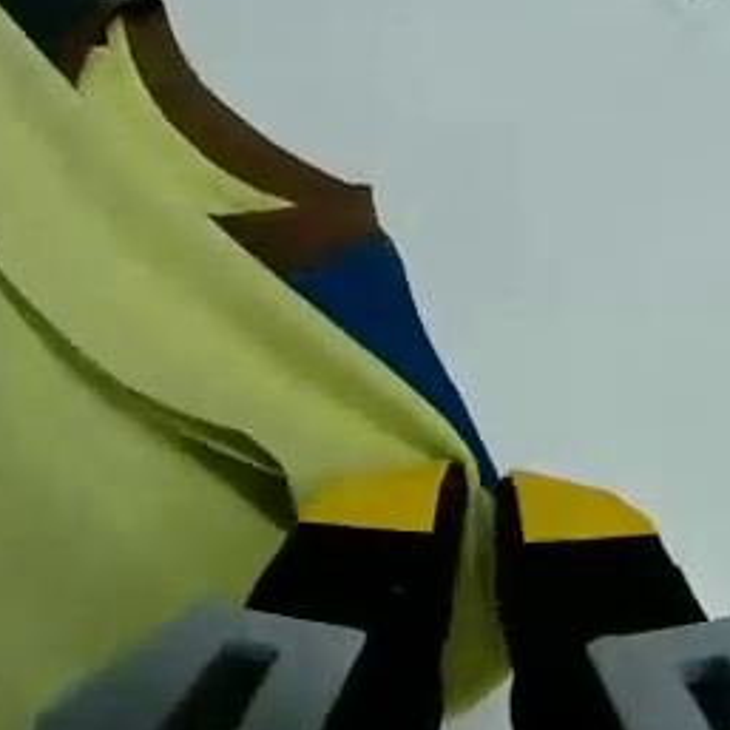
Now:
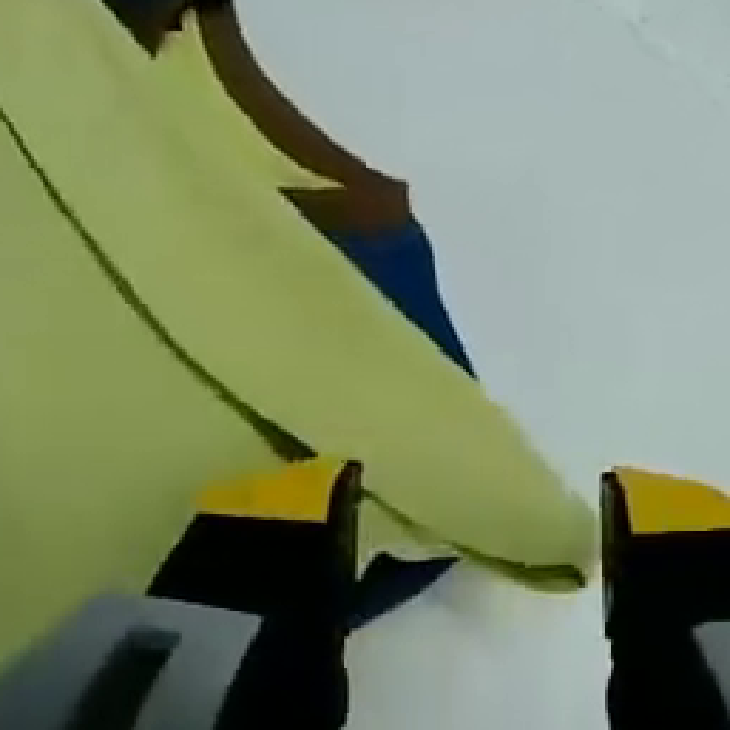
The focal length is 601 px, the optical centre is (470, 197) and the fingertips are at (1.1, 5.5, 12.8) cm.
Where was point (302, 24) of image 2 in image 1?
[253, 14]
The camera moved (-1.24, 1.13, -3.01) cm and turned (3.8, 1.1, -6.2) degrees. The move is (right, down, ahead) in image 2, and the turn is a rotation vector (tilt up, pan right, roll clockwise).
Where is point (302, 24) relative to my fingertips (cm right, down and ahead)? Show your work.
In image 1: (253, 14)
Lens distortion: too large to triangulate
Depth by eye ≈ 25.2 cm
Right of the camera ≈ -7.5 cm
Down from the camera ≈ -7.7 cm
From the fingertips = (right, down, depth) - fingertips = (-7.5, -7.7, 25.2) - (1.1, 5.5, 12.8) = (-8.6, -13.2, 12.4) cm
Between the fingers? no
